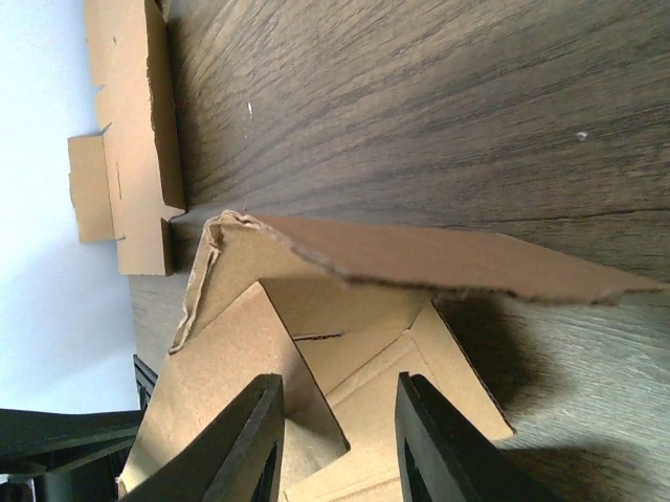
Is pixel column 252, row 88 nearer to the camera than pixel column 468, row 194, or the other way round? pixel column 468, row 194
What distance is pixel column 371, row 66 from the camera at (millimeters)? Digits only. 170
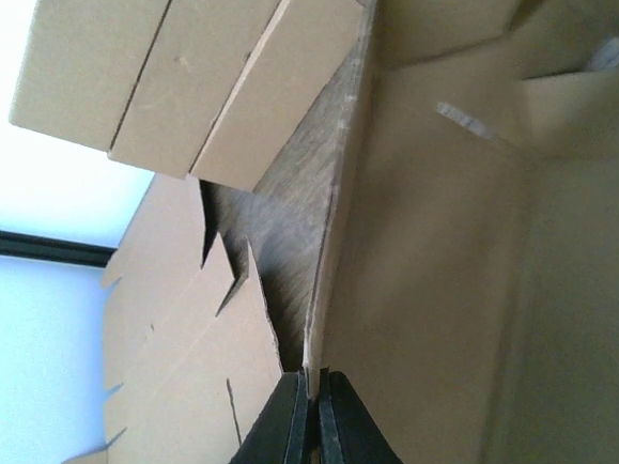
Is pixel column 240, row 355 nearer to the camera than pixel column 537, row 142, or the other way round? pixel column 537, row 142
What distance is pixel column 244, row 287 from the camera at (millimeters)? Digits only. 364
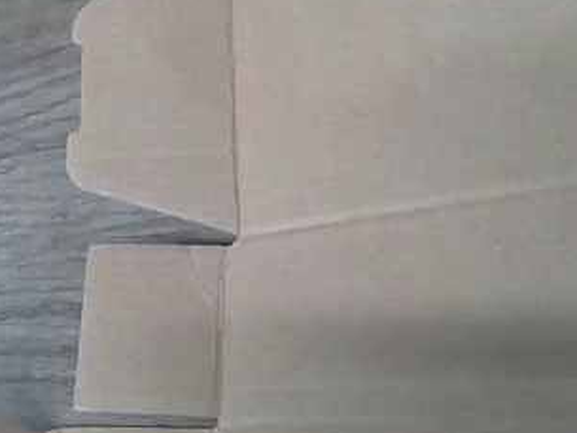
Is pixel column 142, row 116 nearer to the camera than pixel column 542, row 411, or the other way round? pixel column 542, row 411
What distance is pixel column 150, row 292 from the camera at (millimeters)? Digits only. 212
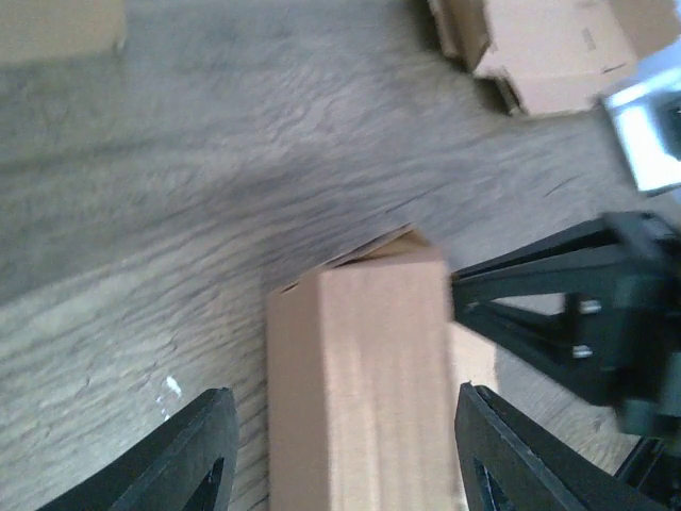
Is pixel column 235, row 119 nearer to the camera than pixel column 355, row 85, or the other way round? pixel column 235, row 119
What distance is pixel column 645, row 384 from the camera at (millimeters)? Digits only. 154
